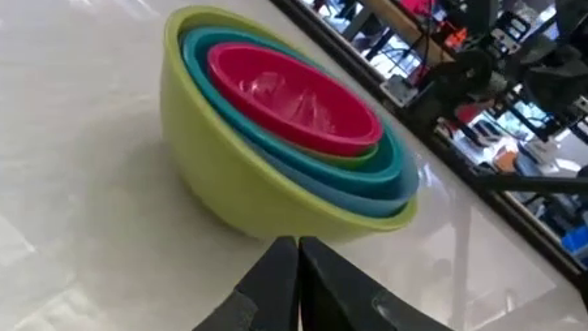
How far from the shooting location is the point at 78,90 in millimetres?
299

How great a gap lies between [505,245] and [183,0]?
0.536 metres

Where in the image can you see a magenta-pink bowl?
(287, 91)

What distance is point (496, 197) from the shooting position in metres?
0.672

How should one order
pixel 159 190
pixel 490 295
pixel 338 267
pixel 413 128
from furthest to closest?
pixel 413 128
pixel 490 295
pixel 159 190
pixel 338 267

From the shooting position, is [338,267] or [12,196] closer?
[338,267]

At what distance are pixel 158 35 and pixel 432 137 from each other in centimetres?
44.0

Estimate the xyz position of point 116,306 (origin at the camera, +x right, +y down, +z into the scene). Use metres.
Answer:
(-0.091, 0.072, 0.206)

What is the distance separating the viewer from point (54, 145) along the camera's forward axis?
0.827 ft

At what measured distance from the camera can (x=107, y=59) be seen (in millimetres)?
341

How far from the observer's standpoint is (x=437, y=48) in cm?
158.3

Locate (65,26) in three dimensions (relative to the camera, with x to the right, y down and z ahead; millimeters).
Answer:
(-190, -116, 340)

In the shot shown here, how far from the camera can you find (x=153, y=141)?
30.4 cm

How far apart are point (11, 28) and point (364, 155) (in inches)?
10.89

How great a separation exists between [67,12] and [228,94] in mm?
222

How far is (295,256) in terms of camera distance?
9.2cm

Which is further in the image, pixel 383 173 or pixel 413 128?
pixel 413 128

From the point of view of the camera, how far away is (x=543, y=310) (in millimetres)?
527
